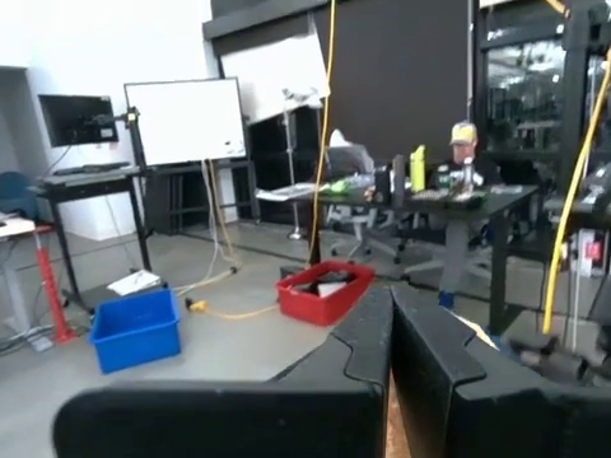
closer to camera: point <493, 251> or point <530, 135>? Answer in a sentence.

For point <493, 251> versus point <530, 135>, closer to the camera is point <493, 251>.

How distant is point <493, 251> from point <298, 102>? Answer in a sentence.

Taking depth into account, point <298, 102> and point <493, 251> are 280 cm apart.

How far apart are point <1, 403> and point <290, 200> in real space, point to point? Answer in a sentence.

From point <1, 403> to point <290, 200> it is 182 cm.

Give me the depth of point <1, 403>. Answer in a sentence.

From the viewpoint of this photo, point <1, 403> is 212 cm away.

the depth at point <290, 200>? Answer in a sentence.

Relative to the camera, point <290, 200> sits at a depth of 268 cm.

